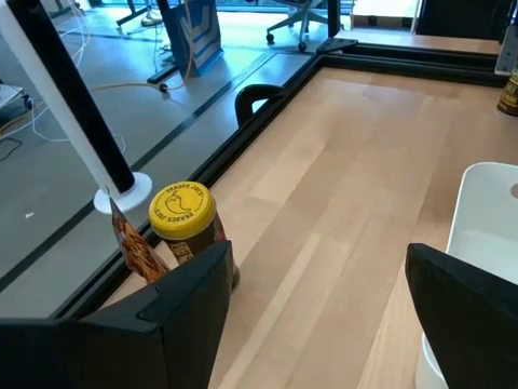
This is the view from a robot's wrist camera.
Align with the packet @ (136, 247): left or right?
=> left
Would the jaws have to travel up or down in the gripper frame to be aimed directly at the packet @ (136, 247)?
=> down
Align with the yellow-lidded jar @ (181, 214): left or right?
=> left
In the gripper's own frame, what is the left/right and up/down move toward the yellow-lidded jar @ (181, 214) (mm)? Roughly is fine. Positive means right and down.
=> -82, 43
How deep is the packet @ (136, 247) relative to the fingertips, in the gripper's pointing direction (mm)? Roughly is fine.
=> 122
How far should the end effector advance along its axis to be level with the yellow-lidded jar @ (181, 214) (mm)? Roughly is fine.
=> 138
